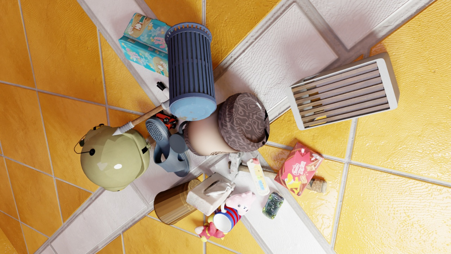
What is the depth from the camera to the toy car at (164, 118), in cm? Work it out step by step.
Edge pixels: (158, 112), (176, 127)
Real span across the line of sight ≈ 8.2 cm
Span in pixels = √((176 - 158)² + (127 - 112)²) = 23 px
Focal length ≈ 320 px
Distance = focal length · real span / span in pixels = 320 · 8.2 / 23 = 114.1 cm
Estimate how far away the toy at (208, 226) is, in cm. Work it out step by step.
Edge pixels: (208, 217), (222, 239)
Real span across the line of sight ≈ 10.0 cm
Span in pixels = √((222 - 208)² + (239 - 217)²) = 26 px
Distance = focal length · real span / span in pixels = 320 · 10.0 / 26 = 123.1 cm
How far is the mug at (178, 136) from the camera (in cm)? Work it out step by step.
Edge pixels: (182, 122), (182, 153)
Real span across the line of sight ≈ 10.6 cm
Span in pixels = 153 - 122 = 31 px
Distance = focal length · real span / span in pixels = 320 · 10.6 / 31 = 109.4 cm
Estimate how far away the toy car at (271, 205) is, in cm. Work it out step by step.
Edge pixels: (279, 194), (266, 216)
Real span across the line of sight ≈ 8.4 cm
Span in pixels = √((279 - 266)² + (216 - 194)²) = 26 px
Distance = focal length · real span / span in pixels = 320 · 8.4 / 26 = 103.4 cm
